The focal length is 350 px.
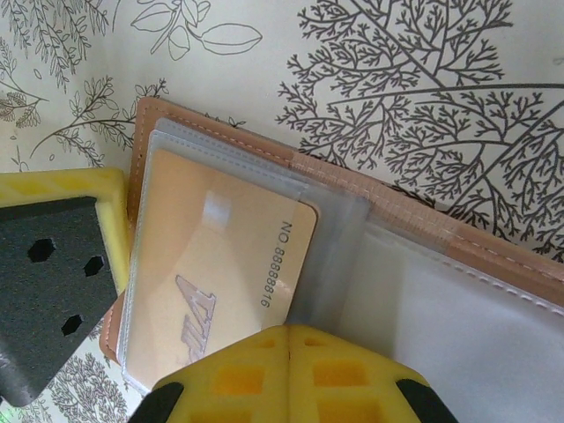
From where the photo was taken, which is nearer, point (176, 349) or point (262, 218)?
point (262, 218)

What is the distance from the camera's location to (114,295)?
4.16 inches

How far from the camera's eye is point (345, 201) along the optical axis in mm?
86

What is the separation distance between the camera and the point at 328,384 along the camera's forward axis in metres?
0.07

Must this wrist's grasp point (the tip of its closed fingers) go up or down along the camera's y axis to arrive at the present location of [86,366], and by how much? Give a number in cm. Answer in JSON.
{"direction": "down", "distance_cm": 3.7}

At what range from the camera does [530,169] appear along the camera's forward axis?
0.227 ft

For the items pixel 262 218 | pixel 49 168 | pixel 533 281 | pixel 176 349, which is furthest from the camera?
pixel 49 168

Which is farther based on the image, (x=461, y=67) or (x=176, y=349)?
(x=176, y=349)

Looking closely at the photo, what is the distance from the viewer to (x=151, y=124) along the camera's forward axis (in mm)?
113

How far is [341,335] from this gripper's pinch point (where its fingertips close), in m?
0.01

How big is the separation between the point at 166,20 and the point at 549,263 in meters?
0.12

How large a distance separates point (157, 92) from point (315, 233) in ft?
0.23

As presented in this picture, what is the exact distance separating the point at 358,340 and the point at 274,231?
3.7cm

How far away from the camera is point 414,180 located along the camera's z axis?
8.0 cm

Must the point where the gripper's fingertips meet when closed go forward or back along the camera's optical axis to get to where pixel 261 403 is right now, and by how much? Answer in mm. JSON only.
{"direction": "back", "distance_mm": 35}

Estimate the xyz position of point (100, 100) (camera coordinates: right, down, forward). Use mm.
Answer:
(-68, -41, 125)

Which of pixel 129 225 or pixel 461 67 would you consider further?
pixel 129 225

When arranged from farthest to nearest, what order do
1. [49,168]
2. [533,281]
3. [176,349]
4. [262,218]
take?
1. [49,168]
2. [176,349]
3. [262,218]
4. [533,281]

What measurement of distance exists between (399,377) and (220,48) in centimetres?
9.4

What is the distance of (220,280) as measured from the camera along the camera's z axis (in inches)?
4.01

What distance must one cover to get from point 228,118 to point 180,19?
3.4cm

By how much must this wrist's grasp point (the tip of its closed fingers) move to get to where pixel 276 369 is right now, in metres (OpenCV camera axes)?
(-0.003, -0.004, -0.025)

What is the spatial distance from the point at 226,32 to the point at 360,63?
40mm

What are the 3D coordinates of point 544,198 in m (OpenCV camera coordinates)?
(0.053, -0.003, 0.069)

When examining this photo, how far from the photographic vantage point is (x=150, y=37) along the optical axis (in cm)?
10.9

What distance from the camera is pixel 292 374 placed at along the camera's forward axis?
0.07 meters

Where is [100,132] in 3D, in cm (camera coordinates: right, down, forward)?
(-6.9, -2.9, 12.7)
